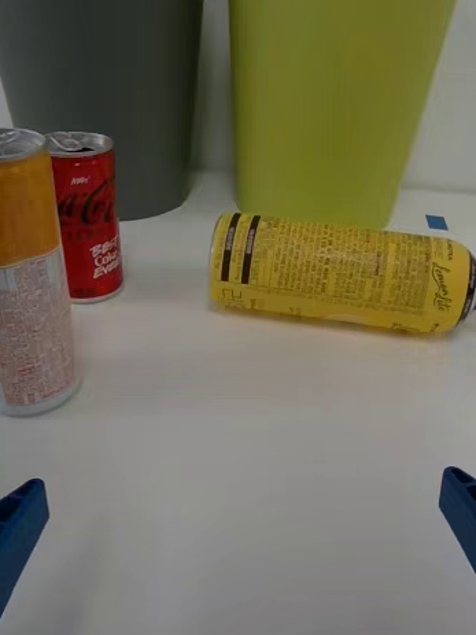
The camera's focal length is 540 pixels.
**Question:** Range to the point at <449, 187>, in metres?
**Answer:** 0.633 m

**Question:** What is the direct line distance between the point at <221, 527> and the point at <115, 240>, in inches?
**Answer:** 8.5 in

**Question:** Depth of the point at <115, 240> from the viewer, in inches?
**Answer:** 14.6 in

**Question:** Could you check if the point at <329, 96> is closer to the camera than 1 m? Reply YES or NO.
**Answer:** YES

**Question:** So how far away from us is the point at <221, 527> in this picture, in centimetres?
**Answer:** 22.7 cm

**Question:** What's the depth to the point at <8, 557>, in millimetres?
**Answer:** 119 mm

